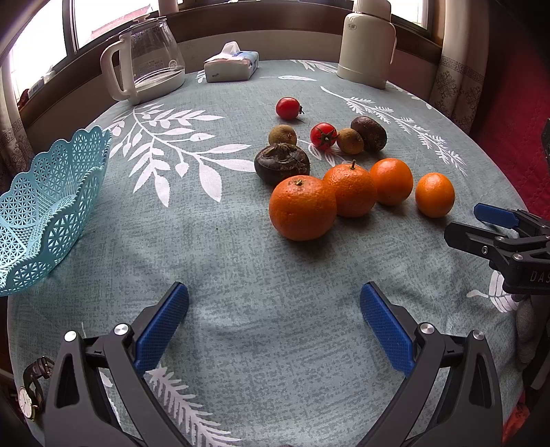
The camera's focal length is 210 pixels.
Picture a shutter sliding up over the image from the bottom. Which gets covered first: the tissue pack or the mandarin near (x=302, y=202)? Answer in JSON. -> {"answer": "the mandarin"}
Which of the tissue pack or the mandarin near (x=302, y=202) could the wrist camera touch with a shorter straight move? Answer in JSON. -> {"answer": "the mandarin"}
